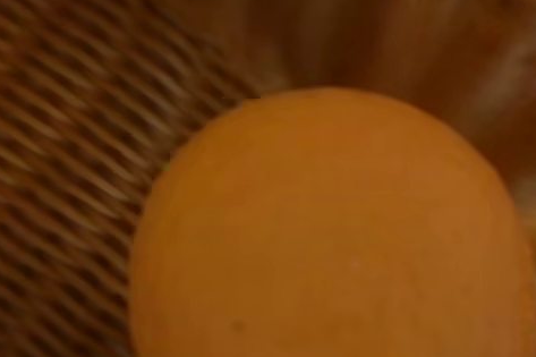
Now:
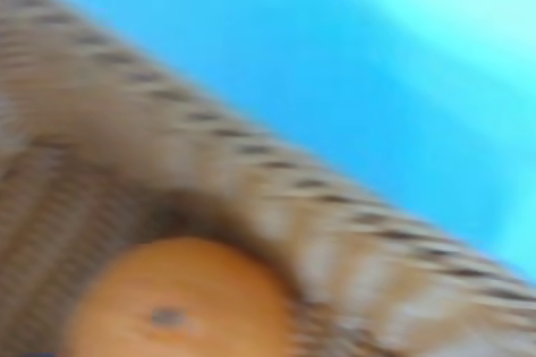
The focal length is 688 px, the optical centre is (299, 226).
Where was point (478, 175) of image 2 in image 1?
out of view
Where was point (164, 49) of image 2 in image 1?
out of view
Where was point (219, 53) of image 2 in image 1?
out of view
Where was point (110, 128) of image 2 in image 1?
out of view
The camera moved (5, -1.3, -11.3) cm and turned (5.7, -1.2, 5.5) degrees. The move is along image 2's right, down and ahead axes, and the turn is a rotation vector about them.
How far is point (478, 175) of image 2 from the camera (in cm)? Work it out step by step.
Same point in image 1: out of view, so can't triangulate
Estimated depth ≈ 32.3 cm
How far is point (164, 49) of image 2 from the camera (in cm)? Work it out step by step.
Same point in image 1: out of view, so can't triangulate
Estimated depth ≈ 32.9 cm
